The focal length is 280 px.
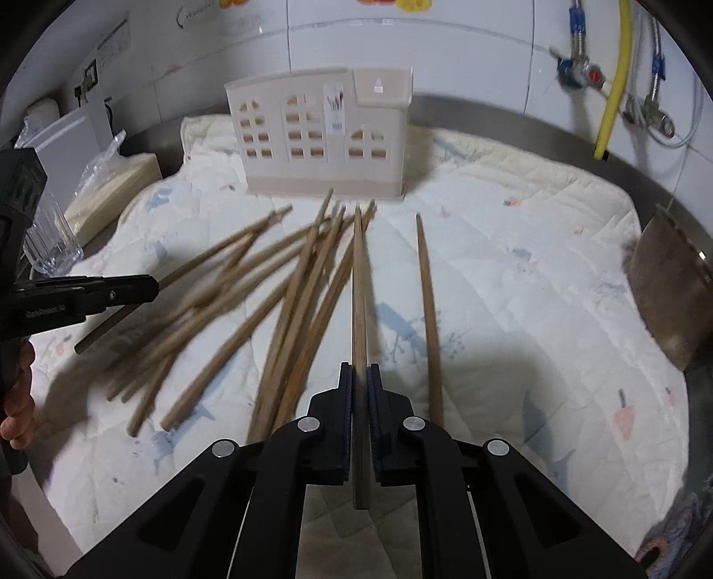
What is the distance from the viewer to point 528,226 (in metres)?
0.252

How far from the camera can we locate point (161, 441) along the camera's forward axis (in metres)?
0.113

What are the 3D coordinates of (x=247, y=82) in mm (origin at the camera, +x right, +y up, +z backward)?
(-109, 221, -192)

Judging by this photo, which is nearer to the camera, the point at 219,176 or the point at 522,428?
the point at 522,428

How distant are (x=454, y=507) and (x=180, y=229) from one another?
0.332 meters

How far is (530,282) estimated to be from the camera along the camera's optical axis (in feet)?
0.632

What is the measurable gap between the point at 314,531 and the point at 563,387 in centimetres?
16.1

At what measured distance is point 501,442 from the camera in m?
0.064

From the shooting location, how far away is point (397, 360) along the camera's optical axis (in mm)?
152

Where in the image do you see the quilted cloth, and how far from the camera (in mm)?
[534,312], 172 mm

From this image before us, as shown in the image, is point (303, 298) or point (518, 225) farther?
point (518, 225)

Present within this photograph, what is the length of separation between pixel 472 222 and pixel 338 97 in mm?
176

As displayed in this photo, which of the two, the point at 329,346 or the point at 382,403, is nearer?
the point at 382,403

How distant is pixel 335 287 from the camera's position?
0.612ft

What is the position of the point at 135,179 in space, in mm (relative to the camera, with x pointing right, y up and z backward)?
(-411, 231, -350)

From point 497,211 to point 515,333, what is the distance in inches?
6.77

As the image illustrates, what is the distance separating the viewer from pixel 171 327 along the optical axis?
16.9 centimetres

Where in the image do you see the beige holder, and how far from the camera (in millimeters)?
[321,146], 238 millimeters

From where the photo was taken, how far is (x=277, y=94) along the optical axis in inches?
7.84
